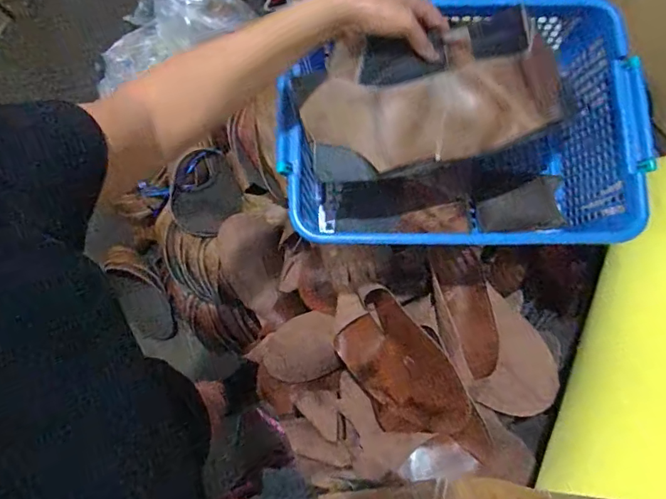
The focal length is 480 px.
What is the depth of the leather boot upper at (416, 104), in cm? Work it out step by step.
Opposite edges: (299, 119), (557, 65)
Real span ≈ 29.6 cm
Apparent span = √((557 − 299)² + (119 − 65)²) = 264 px
Distance from the camera = focal length × real span / apparent span = 480 × 29.6 / 264 = 53.8 cm
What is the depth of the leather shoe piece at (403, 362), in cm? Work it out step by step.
Opposite edges: (366, 293), (455, 436)
Real span ≈ 24.1 cm
Apparent span = √((455 − 366)² + (436 − 293)²) = 168 px
Distance from the camera = focal length × real span / apparent span = 480 × 24.1 / 168 = 68.9 cm
